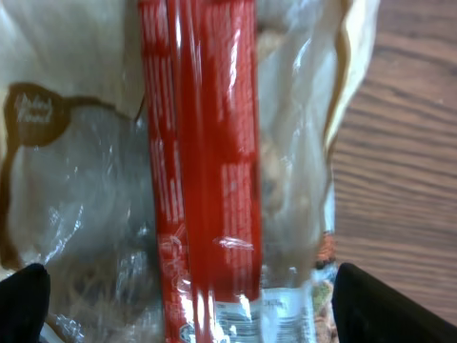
Is 7 cm more than the distance from the fingertips to the beige snack bag seen at (49, 53)? (yes/no)
No.
